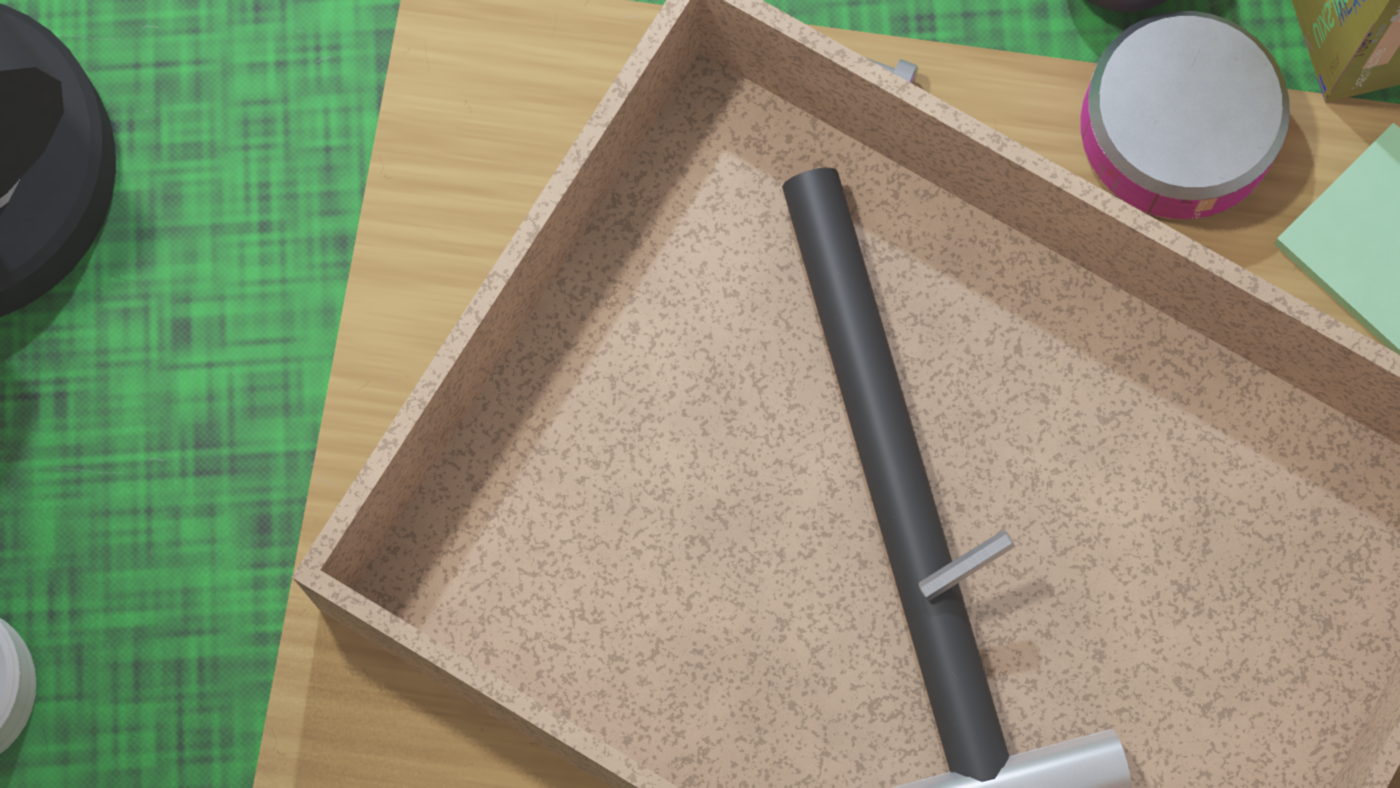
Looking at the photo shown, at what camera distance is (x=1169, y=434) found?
1101 millimetres

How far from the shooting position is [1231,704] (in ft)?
3.517

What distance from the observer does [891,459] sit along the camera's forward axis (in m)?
1.072

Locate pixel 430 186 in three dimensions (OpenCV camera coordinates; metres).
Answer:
(-0.117, -0.090, 1.133)

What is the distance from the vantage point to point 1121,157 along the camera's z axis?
1.099 m

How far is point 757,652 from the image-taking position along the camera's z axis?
42.45 inches

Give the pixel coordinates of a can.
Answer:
[1184,115]

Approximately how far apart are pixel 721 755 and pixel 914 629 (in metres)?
0.094

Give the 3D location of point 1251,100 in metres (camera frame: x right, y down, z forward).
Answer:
(0.232, -0.124, 1.104)

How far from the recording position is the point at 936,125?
1.067 m

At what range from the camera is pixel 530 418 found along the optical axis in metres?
1.104

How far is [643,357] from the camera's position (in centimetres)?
111.0

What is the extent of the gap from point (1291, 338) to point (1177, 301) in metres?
0.055

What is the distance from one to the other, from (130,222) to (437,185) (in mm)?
133

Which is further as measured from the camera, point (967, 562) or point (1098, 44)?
point (1098, 44)

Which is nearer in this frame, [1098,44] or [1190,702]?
[1190,702]

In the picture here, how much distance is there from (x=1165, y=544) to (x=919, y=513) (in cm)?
10.7
